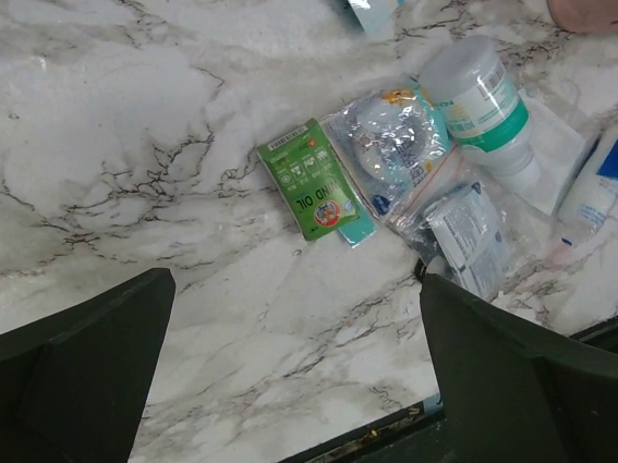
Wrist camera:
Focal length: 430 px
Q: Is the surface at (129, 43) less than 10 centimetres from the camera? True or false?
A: false
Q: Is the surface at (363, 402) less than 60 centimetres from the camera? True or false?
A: true
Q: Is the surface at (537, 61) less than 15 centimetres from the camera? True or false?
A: false
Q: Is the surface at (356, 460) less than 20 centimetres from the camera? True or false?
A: false
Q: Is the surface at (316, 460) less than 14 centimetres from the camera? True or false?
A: false
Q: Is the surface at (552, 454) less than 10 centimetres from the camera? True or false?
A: true
